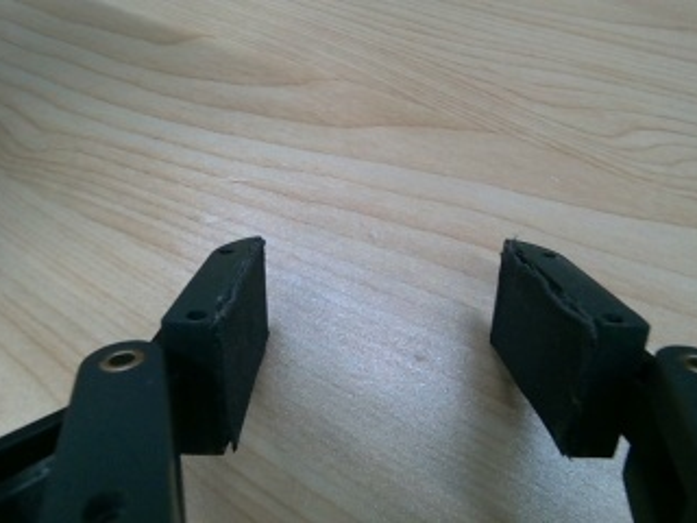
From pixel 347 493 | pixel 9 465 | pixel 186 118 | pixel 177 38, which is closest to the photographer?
pixel 9 465

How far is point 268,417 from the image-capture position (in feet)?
0.32

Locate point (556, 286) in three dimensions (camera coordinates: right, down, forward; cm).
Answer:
(3.4, 0.4, 7.7)

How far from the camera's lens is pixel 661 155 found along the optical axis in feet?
0.46

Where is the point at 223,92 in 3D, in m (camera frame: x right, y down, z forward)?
(-0.041, -0.056, 0.155)

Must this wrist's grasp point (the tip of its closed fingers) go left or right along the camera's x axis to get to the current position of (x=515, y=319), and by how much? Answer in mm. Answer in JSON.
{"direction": "right", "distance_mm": 23}

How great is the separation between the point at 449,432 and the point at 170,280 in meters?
0.07

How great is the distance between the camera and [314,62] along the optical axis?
0.541 ft

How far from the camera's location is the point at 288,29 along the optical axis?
0.577 ft

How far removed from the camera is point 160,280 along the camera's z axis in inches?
4.53

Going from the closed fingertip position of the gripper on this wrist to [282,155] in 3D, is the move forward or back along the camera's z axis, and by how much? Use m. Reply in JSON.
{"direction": "forward", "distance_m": 0.027}

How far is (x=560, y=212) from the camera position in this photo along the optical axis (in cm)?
12.9

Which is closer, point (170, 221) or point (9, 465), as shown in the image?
point (9, 465)

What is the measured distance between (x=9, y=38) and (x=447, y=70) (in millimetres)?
159

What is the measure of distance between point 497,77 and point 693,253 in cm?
8.2

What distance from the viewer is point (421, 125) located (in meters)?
0.15

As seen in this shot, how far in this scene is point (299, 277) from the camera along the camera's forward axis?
0.12 metres

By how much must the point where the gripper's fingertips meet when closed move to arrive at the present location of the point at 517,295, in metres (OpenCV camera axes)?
(0.023, 0.000, -0.027)

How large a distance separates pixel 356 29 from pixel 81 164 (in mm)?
107

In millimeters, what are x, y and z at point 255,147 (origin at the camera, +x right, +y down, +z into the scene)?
(-28, -34, 141)

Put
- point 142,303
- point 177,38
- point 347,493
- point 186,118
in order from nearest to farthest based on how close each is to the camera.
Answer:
point 347,493 → point 142,303 → point 186,118 → point 177,38

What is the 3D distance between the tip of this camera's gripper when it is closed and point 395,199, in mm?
30

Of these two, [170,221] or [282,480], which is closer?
[282,480]

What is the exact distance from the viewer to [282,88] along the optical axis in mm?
157

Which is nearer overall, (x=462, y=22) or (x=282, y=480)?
(x=282, y=480)

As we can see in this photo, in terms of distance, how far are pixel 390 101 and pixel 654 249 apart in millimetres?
87
